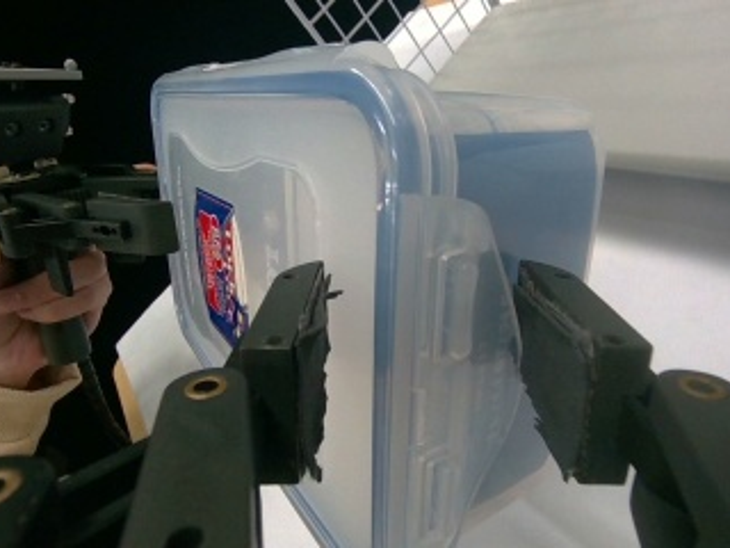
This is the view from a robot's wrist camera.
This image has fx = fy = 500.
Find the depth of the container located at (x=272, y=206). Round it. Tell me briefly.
It's 16 centimeters away.

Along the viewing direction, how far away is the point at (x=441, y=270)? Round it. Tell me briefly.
Estimated at 8 centimeters.

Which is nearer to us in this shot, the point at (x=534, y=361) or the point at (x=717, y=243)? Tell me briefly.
The point at (x=534, y=361) is nearer.

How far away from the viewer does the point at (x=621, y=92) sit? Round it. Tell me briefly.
27 centimeters, roughly.

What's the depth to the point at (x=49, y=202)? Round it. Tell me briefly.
Close to 23 centimeters.

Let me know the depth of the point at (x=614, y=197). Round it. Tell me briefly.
24 centimeters or so.

